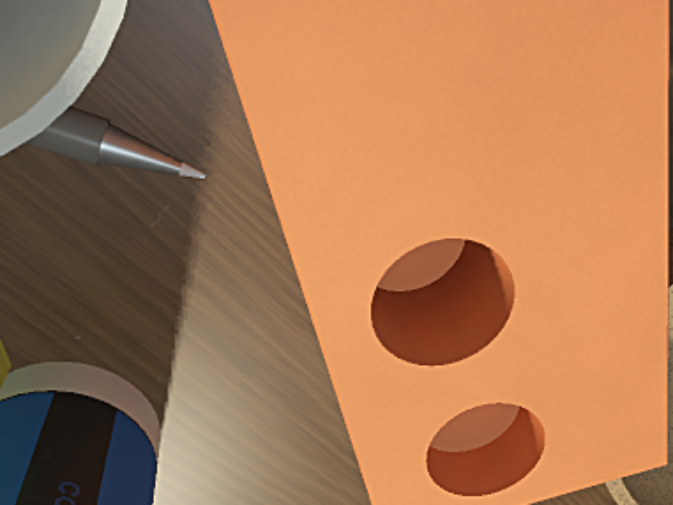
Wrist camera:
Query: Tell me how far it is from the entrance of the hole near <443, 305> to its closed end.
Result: about 3 cm
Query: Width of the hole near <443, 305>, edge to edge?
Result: about 3 cm
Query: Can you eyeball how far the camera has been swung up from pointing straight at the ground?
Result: about 27 deg
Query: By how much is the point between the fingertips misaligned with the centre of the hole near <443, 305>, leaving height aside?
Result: about 2 cm
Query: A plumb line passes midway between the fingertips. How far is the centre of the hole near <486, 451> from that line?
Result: about 6 cm
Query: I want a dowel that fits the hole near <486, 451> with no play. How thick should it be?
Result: about 3 cm
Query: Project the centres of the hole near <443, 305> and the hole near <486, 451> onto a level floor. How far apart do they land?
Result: about 4 cm
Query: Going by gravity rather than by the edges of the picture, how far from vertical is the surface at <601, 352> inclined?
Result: about 90 deg
